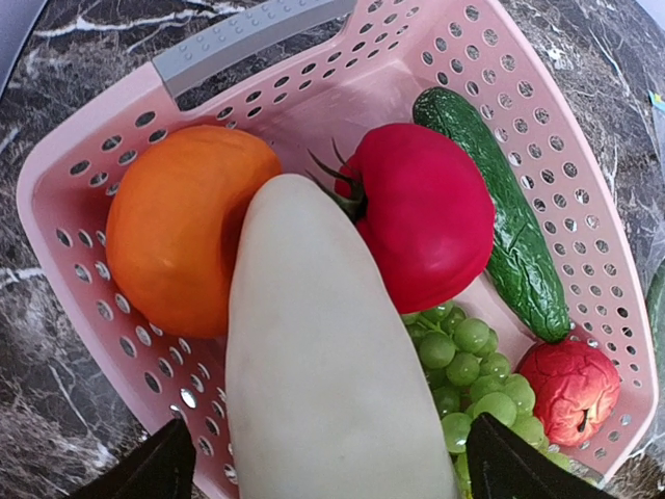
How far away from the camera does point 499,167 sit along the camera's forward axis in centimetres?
16.3

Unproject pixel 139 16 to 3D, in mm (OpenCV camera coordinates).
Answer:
(-117, -149, 172)

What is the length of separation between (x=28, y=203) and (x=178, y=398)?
8.5 cm

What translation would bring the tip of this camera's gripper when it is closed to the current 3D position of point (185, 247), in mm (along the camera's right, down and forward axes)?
(-45, -55, 13)

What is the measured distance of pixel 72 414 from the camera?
160 millimetres

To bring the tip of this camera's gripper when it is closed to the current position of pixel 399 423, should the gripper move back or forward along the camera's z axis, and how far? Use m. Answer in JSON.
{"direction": "back", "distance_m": 0.017}

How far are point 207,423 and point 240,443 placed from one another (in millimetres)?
50

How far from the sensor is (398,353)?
0.286ft

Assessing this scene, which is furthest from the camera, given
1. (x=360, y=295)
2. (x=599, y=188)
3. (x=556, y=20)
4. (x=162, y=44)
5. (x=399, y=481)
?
(x=556, y=20)

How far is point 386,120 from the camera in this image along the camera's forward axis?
0.197m

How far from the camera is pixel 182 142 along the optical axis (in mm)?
112

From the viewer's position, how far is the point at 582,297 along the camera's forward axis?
0.565 ft

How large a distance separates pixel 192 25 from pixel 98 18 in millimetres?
70

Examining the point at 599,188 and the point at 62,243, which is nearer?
the point at 62,243

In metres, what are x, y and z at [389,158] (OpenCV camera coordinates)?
(0.024, -0.034, 0.127)

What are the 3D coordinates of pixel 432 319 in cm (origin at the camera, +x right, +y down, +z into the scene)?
(5.6, 3.5, 17.5)

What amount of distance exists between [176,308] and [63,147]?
0.067 m

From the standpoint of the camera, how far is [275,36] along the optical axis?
11.2cm

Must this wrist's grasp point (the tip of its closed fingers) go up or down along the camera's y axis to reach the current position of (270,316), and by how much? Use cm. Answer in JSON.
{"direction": "up", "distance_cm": 3.7}

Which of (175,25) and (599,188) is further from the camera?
(175,25)

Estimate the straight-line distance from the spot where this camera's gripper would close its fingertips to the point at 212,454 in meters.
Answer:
0.049

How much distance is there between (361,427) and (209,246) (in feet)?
0.232

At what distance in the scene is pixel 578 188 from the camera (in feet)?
0.465

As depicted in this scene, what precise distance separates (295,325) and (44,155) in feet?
0.323

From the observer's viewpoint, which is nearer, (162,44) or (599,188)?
(599,188)

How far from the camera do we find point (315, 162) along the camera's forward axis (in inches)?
7.35

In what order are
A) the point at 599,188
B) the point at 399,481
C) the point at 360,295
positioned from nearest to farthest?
the point at 399,481 → the point at 360,295 → the point at 599,188
